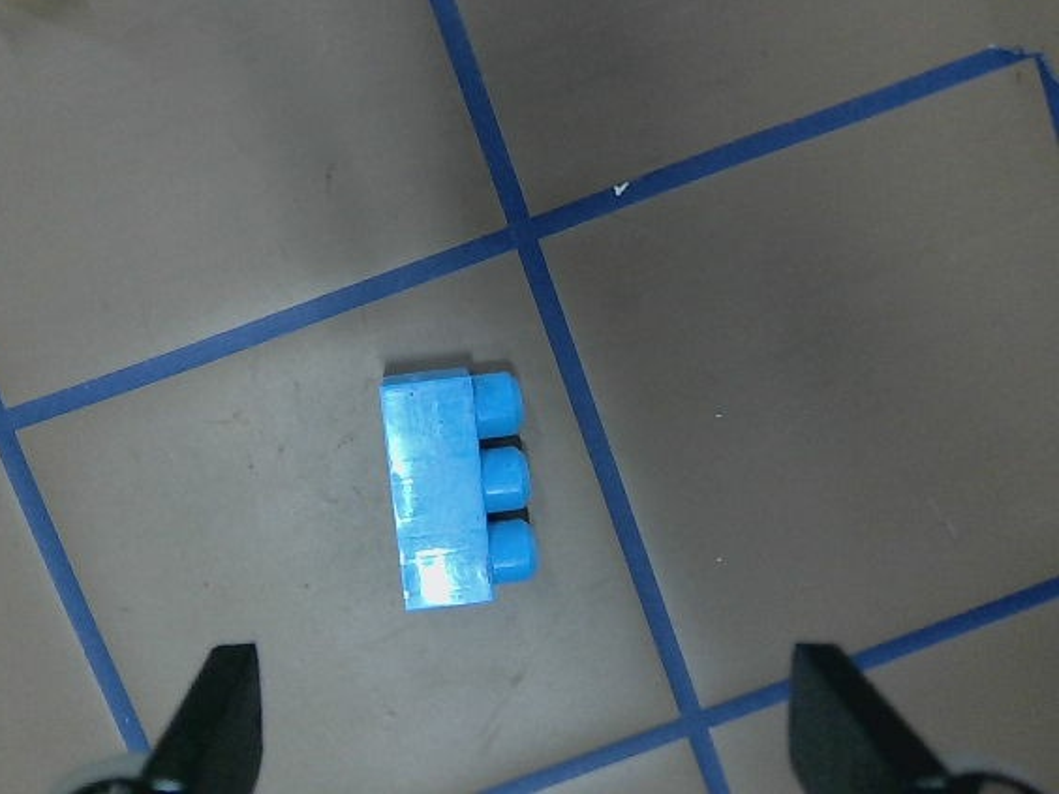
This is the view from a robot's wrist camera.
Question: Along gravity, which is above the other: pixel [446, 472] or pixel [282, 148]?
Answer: It's pixel [446, 472].

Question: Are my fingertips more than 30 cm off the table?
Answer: No

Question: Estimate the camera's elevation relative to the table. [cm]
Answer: It's 37.7 cm up.

